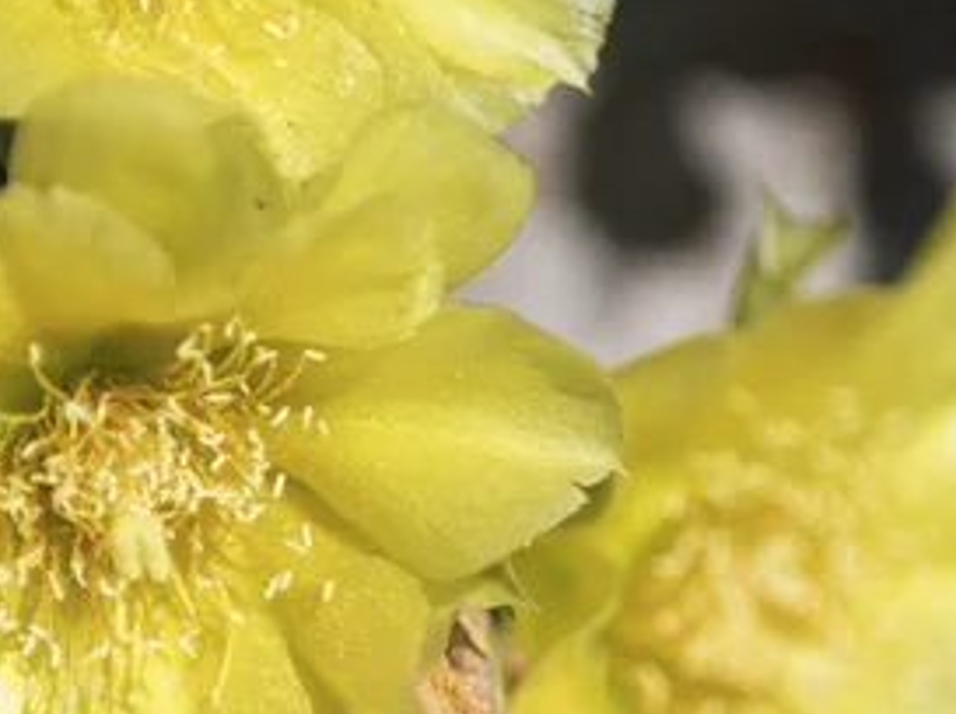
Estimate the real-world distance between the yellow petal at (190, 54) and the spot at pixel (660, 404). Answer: 0.049m
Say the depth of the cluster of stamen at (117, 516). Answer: 0.252m
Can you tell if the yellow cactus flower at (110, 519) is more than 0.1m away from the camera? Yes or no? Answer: yes
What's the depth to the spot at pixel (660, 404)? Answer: 0.274m
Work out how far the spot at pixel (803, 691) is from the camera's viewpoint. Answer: 0.292m
